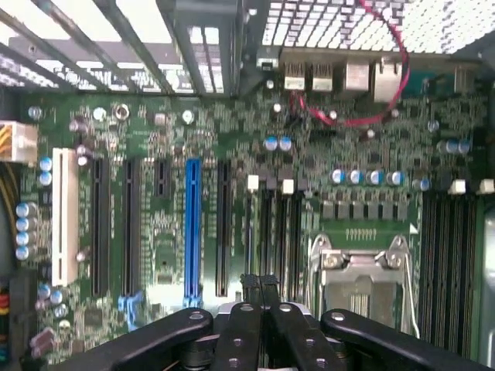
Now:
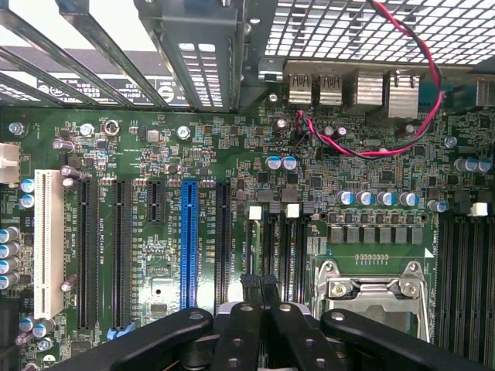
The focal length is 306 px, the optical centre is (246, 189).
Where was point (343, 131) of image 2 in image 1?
[334, 116]
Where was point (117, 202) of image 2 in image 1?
[127, 180]
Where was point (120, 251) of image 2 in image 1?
[129, 225]
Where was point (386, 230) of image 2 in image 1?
[374, 207]
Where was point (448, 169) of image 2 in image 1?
[431, 151]
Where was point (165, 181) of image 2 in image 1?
[171, 161]
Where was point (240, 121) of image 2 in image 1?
[240, 106]
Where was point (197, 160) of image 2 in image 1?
[200, 142]
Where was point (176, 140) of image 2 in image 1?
[181, 123]
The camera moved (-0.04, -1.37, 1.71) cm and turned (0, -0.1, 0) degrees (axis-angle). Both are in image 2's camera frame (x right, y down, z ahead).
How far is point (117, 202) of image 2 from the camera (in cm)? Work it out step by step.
Same point in image 1: (127, 180)
Lens distortion: small
Without the rotation = (127, 180) rotated by (0, 0.1, 0) degrees = (128, 180)
Shift in y = 180 - 202 = -22 px
Pixels from centre = 180 - 189 = -9 px
Depth = (focal length · move down - pixels from centre · move ahead) / shift = (306 · (-1.37) - (-9) · 1.71) / (-22) = (-419.22 - (-15.39)) / (-22) = -403.83 / (-22) = 18.4 cm
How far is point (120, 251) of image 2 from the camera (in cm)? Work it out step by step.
Same point in image 1: (129, 225)
Lens distortion: small
Without the rotation = (129, 225) rotated by (0, 0.1, 0) degrees = (130, 225)
Shift in y = 225 - 251 = -26 px
Pixels from centre = 225 - 189 = 36 px
Depth = (focal length · move down - pixels from centre · move ahead) / shift = (306 · (-1.37) - 36 · 1.71) / (-26) = (-419.22 - 61.56) / (-26) = -480.78 / (-26) = 18.5 cm
